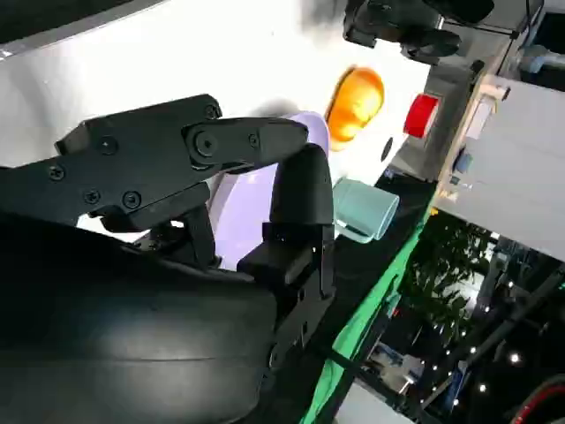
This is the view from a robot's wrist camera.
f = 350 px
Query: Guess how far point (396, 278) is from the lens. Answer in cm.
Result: 124.4 cm
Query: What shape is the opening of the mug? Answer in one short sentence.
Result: The mug's opening is round.
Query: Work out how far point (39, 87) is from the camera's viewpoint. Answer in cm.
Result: 15.7 cm
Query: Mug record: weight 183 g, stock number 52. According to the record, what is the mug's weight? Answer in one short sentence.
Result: The mug's weight is 183 g.
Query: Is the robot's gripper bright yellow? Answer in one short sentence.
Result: No, the gripper is black.
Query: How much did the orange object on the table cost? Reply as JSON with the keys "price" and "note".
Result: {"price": null, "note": "The photo can't show what it cost."}
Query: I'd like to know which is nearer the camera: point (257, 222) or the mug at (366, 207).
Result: Point (257, 222)
